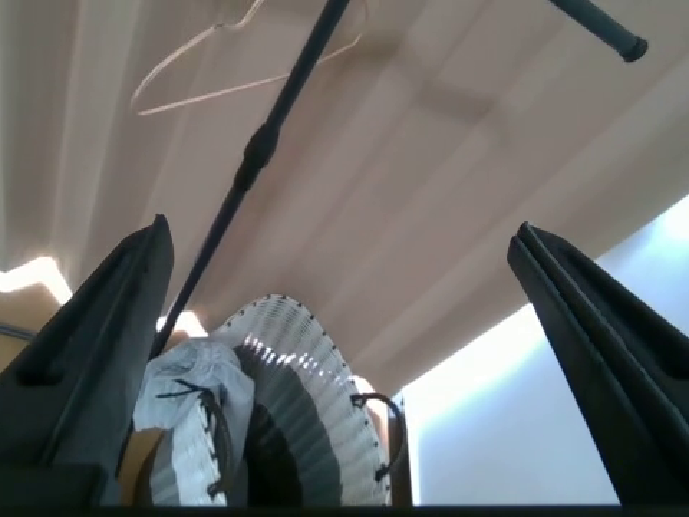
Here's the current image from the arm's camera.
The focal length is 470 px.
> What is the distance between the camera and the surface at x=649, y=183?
That's 98.2 cm.
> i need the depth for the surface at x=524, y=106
Around 89.8 cm.
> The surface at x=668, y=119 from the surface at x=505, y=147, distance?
My estimate is 27.3 cm.
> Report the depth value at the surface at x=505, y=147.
95.3 cm, roughly.
